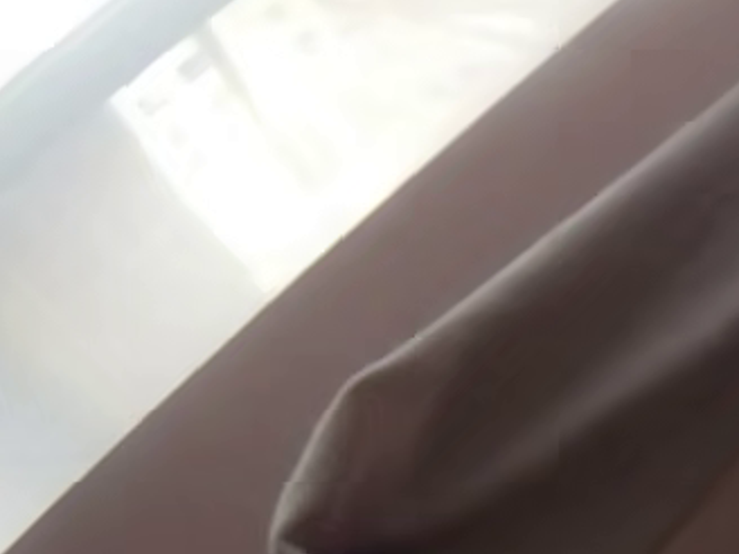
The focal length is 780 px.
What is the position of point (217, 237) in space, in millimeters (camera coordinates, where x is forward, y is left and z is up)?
(658, 129, 35)

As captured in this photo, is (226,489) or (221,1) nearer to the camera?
(226,489)

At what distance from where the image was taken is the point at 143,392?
0.66 m

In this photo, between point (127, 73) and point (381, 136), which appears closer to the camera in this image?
point (127, 73)

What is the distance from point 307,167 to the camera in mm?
680

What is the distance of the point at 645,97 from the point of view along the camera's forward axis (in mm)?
533

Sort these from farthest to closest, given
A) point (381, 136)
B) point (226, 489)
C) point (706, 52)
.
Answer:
point (381, 136) > point (706, 52) > point (226, 489)

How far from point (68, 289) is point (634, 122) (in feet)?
1.49

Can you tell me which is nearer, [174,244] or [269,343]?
[269,343]

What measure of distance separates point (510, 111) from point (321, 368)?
9.95 inches

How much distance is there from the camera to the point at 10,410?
0.60m

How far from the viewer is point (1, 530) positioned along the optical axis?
2.056 feet

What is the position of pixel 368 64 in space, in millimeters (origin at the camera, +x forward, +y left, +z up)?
(677, -2, 190)

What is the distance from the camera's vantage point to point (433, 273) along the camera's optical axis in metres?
0.51

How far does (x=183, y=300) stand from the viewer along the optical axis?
661 mm

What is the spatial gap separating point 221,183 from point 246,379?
201mm

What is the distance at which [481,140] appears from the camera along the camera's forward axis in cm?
57.8

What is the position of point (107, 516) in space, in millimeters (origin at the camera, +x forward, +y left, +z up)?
(482, 175, -159)

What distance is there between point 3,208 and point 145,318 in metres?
0.16

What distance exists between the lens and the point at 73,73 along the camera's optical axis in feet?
1.78

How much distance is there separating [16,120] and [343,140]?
0.28 m

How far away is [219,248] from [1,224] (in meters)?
0.19

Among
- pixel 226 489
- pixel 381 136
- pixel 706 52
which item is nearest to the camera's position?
pixel 226 489
